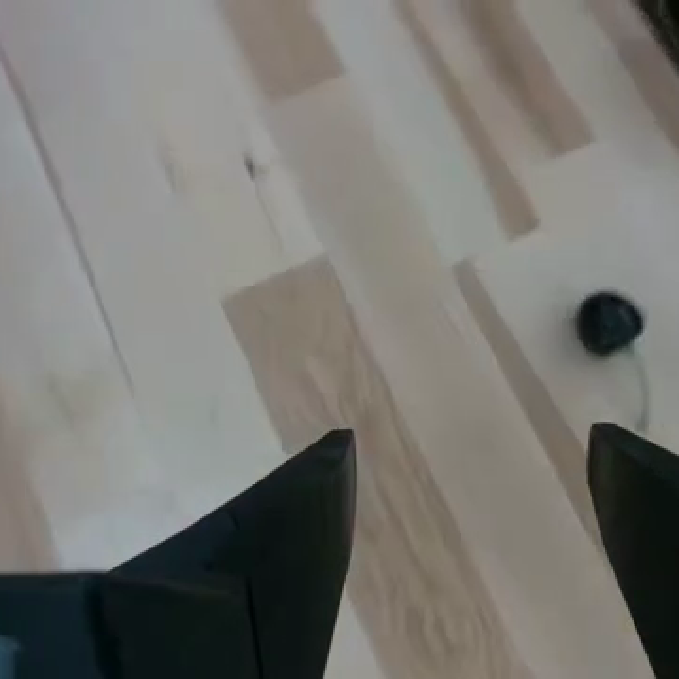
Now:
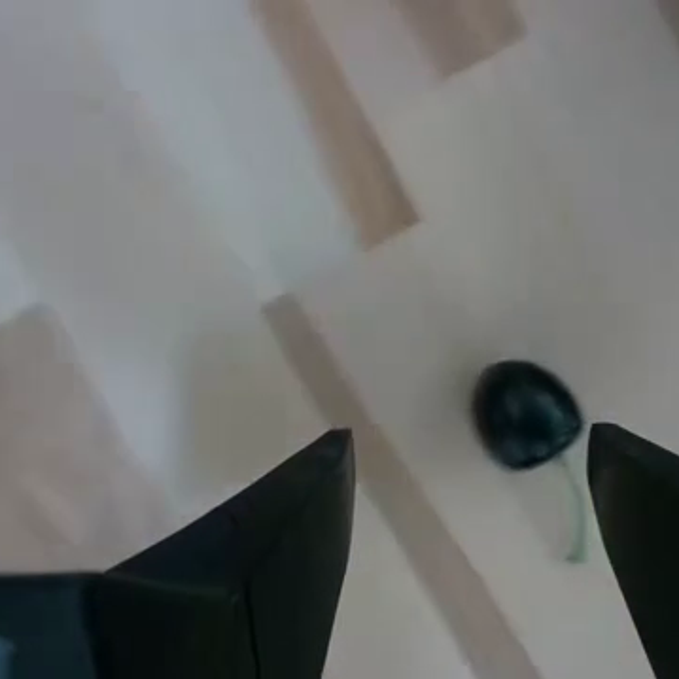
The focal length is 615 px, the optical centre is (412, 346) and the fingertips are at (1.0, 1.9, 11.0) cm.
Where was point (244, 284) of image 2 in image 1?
[441, 253]
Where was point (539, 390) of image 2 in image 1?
[618, 307]
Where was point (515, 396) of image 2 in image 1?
[602, 310]
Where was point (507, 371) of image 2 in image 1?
[597, 297]
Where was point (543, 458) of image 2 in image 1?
[620, 342]
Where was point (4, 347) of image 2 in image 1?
[301, 278]
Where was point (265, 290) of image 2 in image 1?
[452, 257]
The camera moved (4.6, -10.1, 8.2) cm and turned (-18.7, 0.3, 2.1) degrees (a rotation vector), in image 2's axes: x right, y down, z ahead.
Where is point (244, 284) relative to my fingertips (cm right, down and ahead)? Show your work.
In image 1: (441, 253)
Lens distortion: small
Without the rotation = (441, 253) rotated by (18.7, -0.3, -2.1) degrees = (433, 28)
Shift in y = 28 - 284 = -256 px
Pixels from centre = 28 - 346 = -318 px
Depth = (focal length * move down - pixels from centre * move ahead) / shift = (615 * (-10.1) - (-318) * 8.2) / (-256) = (-6211.5 - (-2607.6)) / (-256) = -3603.9 / (-256) = 14.1 cm
Right of the camera = (x - centre x) * depth / focal length = (244 - 412) * 14.1 / 615 = -3.9 cm
Down from the camera = (y - centre y) * depth / focal length = (284 - 346) * 14.1 / 615 = -1.4 cm
From the fingertips = (right, down, depth) - fingertips = (-3.9, -1.4, 14.1) - (1.0, 1.9, 11.0) = (-4.9, -3.3, 3.1) cm
Would the fingertips close on that exact spot? no
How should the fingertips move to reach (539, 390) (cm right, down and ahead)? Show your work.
In image 1: (618, 307)
Lens distortion: small
Without the rotation = (618, 307) rotated by (18.7, -0.3, -2.1) degrees = (625, 85)
Shift in y = 85 - 390 = -305 px
Pixels from centre = 85 - 346 = -261 px
Depth = (focal length * move down - pixels from centre * move ahead) / shift = (615 * (-10.1) - (-261) * 8.2) / (-305) = (-6211.5 - (-2140.2)) / (-305) = -4071.3 / (-305) = 13.3 cm
Right of the camera = (x - centre x) * depth / focal length = (539 - 412) * 13.3 / 615 = 2.7 cm
Down from the camera = (y - centre y) * depth / focal length = (390 - 346) * 13.3 / 615 = 1.0 cm
From the fingertips = (right, down, depth) - fingertips = (2.7, 1.0, 13.3) - (1.0, 1.9, 11.0) = (1.7, -0.9, 2.3) cm
Would the fingertips close on that exact spot? no
